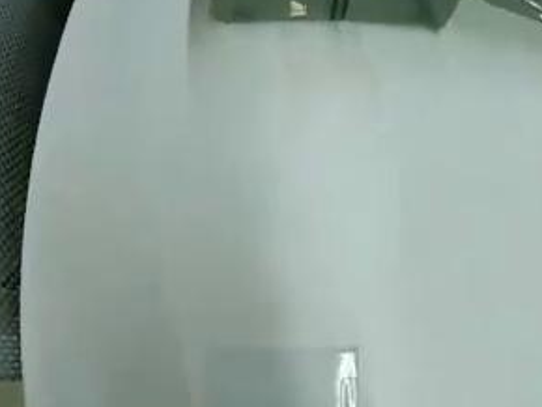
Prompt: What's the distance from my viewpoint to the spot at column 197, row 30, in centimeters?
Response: 17.1 centimeters

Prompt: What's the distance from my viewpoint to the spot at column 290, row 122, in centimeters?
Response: 15.1 centimeters

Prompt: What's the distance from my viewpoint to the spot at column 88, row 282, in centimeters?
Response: 12.9 centimeters

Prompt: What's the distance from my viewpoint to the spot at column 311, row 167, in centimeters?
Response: 14.4 centimeters

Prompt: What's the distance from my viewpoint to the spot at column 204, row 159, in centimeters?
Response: 14.5 centimeters

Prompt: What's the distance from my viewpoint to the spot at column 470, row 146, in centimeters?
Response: 14.9 centimeters

